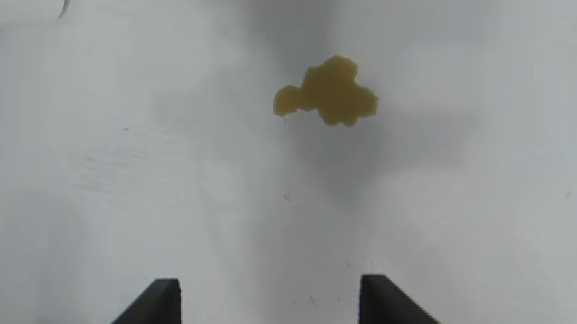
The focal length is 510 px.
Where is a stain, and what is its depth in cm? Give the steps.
Location: (329, 90)
Edges: (307, 71), (336, 124)
Apparent size = √((336 - 307)² + (124 - 71)²) = 60 px
Actual size ≈ 3.7 cm
Depth = focal length × actual size / apparent size = 510 × 3.7 / 60 = 31.4 cm
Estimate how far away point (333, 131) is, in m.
0.304
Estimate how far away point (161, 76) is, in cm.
36.5
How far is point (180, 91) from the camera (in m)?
0.357
